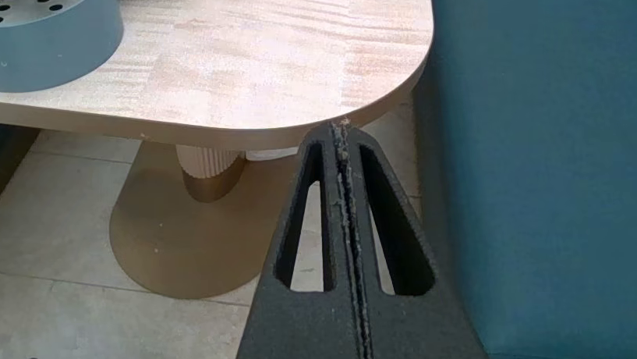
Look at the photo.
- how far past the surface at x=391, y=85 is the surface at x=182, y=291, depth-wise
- Approx. 634 mm.
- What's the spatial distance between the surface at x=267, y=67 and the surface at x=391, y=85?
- Approx. 85 mm.
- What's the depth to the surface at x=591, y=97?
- Approx. 803 mm.
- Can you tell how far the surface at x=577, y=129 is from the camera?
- Approx. 754 mm.
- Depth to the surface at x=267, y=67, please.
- Approx. 344 mm.
